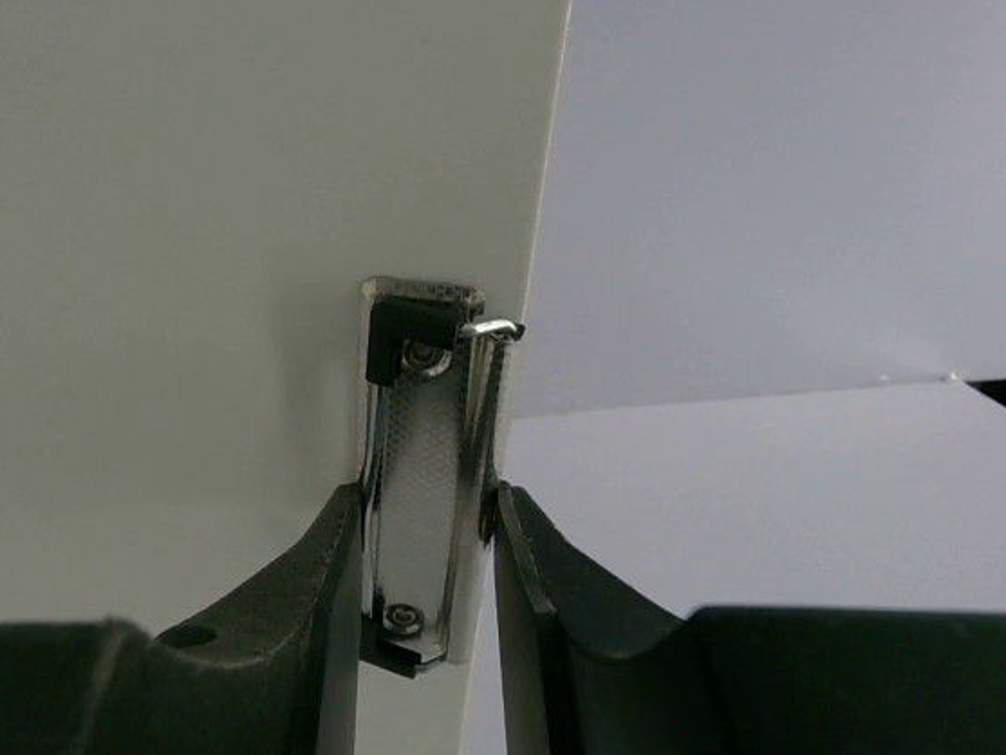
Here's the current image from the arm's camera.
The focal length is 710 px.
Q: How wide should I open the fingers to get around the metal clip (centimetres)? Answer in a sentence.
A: The estimated width of the metal clip is 3cm.
